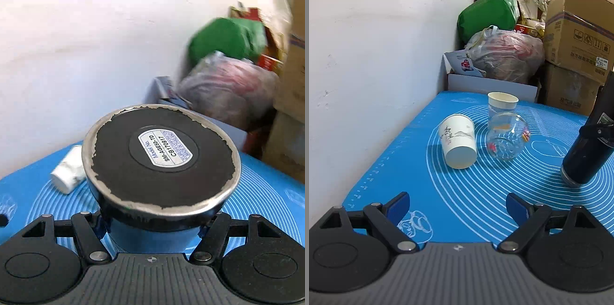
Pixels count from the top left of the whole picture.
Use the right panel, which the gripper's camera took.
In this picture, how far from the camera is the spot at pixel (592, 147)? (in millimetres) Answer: ~215 mm.
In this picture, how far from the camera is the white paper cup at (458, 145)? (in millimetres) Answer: ~268 mm.
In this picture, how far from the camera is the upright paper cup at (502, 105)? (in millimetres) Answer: ~360 mm.
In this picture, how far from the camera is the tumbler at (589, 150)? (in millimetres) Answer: ~220 mm.
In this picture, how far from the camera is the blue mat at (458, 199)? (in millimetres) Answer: ~242 mm.
